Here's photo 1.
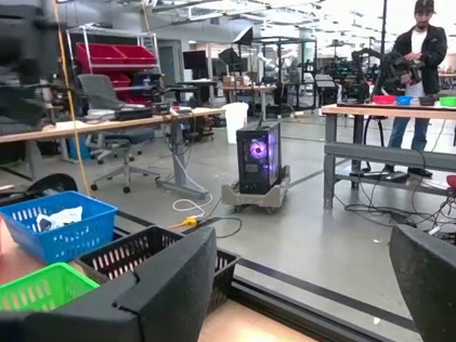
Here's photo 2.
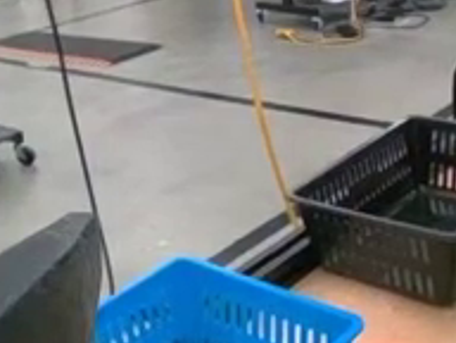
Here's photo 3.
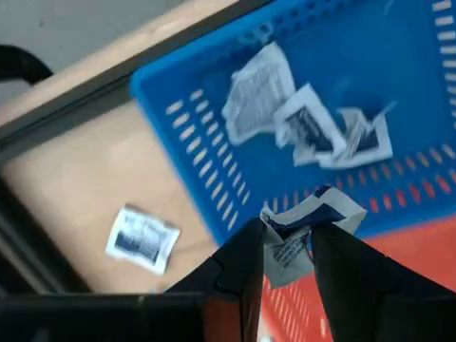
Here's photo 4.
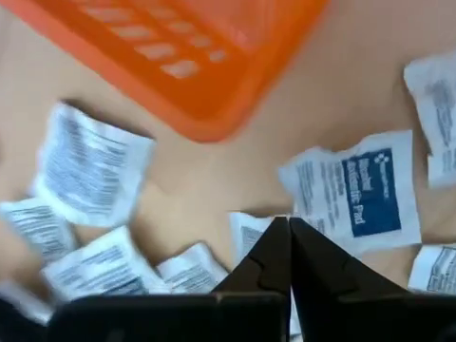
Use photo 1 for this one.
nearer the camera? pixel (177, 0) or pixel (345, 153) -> pixel (345, 153)
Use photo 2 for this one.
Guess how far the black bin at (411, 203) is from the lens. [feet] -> 1.7
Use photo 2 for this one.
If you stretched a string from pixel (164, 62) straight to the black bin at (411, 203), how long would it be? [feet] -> 10.4
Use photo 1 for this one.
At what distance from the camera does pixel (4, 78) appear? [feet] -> 1.5
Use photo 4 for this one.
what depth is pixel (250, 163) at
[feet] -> 0.4
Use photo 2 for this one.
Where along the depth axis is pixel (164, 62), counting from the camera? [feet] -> 11.9
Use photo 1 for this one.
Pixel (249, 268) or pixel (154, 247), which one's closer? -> pixel (154, 247)
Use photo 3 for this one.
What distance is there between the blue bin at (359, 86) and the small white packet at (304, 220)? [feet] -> 0.3
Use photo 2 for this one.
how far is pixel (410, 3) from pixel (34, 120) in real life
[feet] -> 6.4
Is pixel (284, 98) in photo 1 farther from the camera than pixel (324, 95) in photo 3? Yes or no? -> yes
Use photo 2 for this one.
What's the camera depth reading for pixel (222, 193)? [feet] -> 7.6
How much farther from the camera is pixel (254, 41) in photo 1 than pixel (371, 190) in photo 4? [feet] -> 14.7
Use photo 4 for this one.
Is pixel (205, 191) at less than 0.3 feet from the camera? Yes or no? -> no
